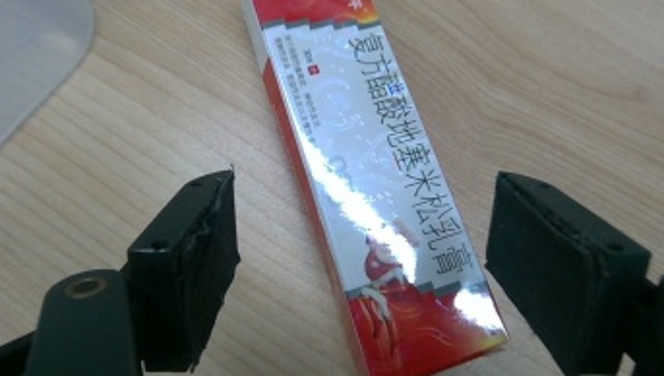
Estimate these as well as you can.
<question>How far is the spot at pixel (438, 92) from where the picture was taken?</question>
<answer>6.4 inches.</answer>
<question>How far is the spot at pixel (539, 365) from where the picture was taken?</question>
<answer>5.5 inches.</answer>
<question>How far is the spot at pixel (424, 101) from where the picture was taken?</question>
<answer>6.3 inches.</answer>
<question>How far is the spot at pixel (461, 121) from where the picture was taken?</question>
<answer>6.3 inches.</answer>
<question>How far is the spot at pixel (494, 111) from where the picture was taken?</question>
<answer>6.4 inches.</answer>
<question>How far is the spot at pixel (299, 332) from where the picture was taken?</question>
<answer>5.4 inches.</answer>
